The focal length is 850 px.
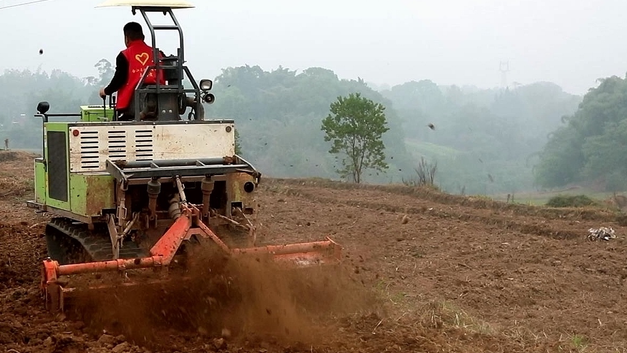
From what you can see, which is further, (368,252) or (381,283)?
(368,252)

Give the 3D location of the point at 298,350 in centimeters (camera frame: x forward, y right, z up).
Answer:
(637, -12, -130)

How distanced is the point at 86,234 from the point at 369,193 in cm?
1622

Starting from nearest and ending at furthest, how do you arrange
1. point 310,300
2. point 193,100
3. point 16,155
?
point 310,300
point 193,100
point 16,155

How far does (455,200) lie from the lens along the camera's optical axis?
73.7 ft

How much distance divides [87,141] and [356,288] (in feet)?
9.44

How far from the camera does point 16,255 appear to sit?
33.0 ft

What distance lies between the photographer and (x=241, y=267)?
7108mm

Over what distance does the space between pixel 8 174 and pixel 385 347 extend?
17.2m

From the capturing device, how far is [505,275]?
12.9 meters

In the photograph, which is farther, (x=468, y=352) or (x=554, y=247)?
(x=554, y=247)

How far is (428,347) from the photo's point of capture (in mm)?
6528

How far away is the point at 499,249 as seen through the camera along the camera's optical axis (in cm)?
1496

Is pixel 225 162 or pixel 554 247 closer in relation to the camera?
pixel 225 162

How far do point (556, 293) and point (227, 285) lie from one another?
652cm

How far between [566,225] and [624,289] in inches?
214

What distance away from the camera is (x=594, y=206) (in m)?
23.6

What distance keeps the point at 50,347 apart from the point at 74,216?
8.08 feet

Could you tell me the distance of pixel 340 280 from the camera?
306 inches

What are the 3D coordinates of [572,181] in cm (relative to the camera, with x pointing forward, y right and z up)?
(7410, 2216, -42)

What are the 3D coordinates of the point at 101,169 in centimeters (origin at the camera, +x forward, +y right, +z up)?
(798, -201, 7)

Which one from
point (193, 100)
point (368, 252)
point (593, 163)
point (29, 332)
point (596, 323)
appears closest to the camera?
point (29, 332)

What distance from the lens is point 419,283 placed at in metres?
11.9
